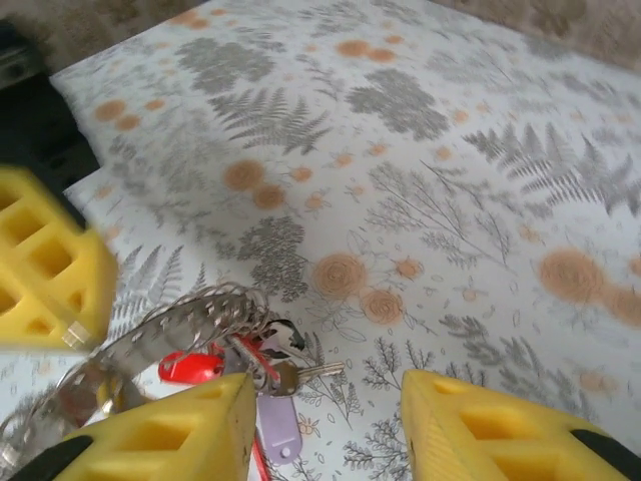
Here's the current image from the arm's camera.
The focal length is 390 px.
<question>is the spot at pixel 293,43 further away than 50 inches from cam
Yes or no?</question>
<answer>no</answer>
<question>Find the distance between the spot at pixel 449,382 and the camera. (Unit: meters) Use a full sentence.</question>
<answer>The depth of the spot at pixel 449,382 is 0.081 meters.</answer>
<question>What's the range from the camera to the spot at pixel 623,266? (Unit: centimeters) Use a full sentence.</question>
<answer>The estimated depth of the spot at pixel 623,266 from the camera is 29.0 centimeters.</answer>
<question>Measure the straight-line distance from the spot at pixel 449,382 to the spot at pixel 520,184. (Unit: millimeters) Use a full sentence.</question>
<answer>The segment joining the spot at pixel 449,382 and the spot at pixel 520,184 has a length of 310 millimeters.</answer>
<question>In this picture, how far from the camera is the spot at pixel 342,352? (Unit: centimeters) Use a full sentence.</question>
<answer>The estimated depth of the spot at pixel 342,352 from the camera is 27.3 centimeters.</answer>
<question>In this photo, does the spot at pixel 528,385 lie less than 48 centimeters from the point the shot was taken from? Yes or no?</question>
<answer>yes</answer>
